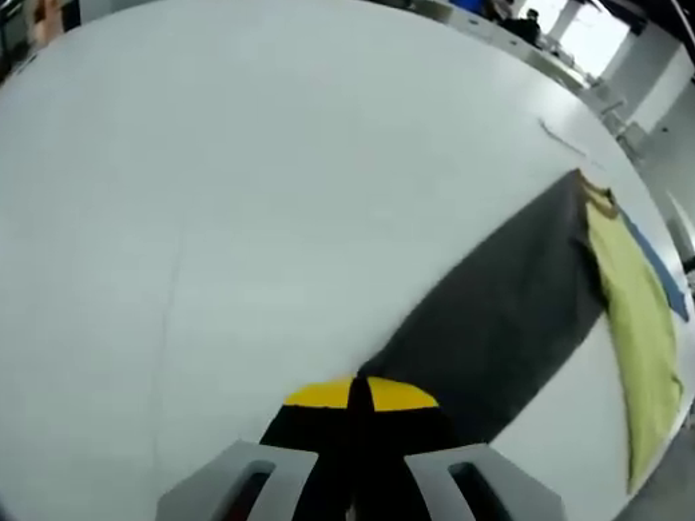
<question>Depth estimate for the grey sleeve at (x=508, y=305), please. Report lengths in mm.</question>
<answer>Roughly 162mm.</answer>
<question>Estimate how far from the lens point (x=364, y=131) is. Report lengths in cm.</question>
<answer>It's 22.5cm away.</answer>
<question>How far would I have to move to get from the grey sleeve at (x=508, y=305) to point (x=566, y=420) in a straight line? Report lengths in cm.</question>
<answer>10.8cm or so.</answer>
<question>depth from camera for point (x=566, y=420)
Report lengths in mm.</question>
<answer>137mm or so.</answer>
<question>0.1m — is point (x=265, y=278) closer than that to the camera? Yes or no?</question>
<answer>No.</answer>
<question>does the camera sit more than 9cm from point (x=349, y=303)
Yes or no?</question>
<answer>Yes.</answer>
